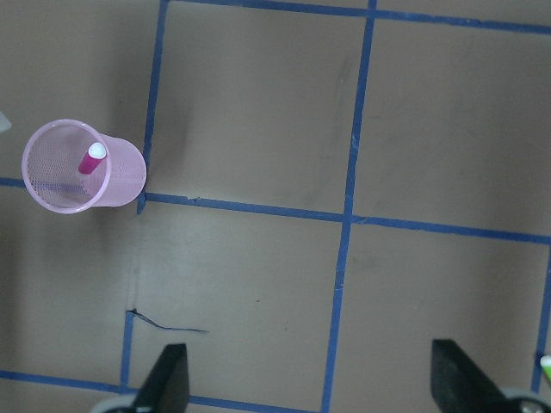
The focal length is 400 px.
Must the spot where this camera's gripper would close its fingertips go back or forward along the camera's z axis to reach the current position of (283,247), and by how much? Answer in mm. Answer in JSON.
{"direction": "forward", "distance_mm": 316}

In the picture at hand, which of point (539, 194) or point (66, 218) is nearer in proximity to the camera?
point (539, 194)

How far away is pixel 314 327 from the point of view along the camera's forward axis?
477 millimetres

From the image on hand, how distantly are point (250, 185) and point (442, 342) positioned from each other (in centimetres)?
35.4

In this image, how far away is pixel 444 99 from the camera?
1.513ft

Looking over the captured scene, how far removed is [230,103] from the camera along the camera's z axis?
0.474 metres

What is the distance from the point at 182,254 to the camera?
19.02 inches

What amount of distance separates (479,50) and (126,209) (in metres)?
0.454

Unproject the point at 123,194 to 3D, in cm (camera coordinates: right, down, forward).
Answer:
(-16.9, -1.4, 44.0)

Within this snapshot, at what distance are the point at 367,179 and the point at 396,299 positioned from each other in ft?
0.478

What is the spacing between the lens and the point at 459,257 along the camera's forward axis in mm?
465

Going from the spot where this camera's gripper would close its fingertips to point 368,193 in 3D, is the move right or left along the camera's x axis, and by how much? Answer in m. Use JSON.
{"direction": "right", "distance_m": 0.095}

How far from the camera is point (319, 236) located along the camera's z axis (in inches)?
18.65

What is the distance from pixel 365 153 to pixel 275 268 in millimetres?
171

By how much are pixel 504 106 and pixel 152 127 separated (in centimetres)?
41.1

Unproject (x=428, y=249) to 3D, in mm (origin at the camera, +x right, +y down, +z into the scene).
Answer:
(176, 51, 467)

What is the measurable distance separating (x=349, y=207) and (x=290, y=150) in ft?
0.317

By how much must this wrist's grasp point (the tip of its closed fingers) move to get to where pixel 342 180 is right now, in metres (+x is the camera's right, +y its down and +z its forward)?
(0.064, -0.089, 0.310)

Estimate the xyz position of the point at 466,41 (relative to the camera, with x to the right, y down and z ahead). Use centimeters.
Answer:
(21.7, -18.9, 45.8)

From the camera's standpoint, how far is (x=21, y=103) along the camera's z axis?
0.488 m

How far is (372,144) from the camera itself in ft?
1.533

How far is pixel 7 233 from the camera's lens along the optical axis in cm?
49.4

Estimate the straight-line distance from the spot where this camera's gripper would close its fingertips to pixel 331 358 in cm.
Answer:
34.4
